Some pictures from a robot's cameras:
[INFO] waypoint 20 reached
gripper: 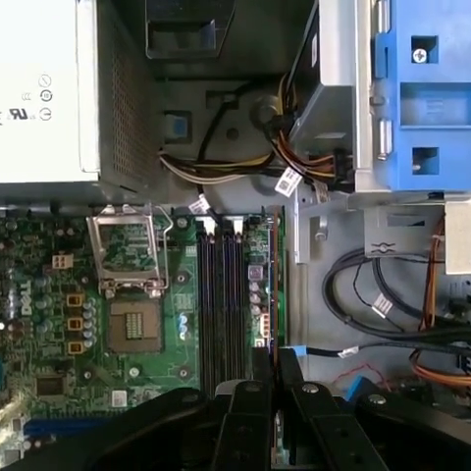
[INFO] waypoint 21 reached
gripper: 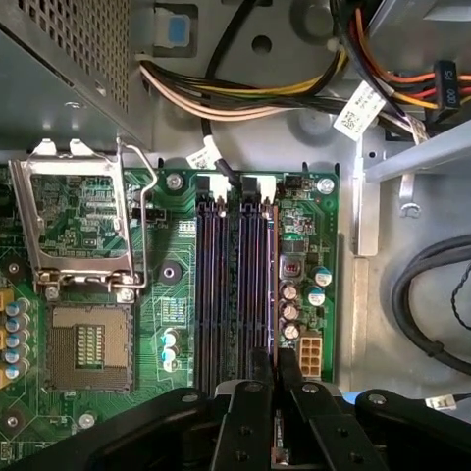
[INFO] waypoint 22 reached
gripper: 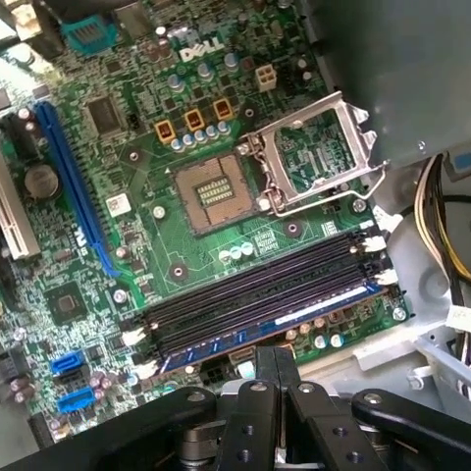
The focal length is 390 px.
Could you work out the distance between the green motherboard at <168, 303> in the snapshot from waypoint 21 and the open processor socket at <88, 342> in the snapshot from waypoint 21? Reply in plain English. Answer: distance from the green motherboard at <168, 303> in the snapshot from waypoint 21 to the open processor socket at <88, 342> in the snapshot from waypoint 21 is roughly 0.043 m
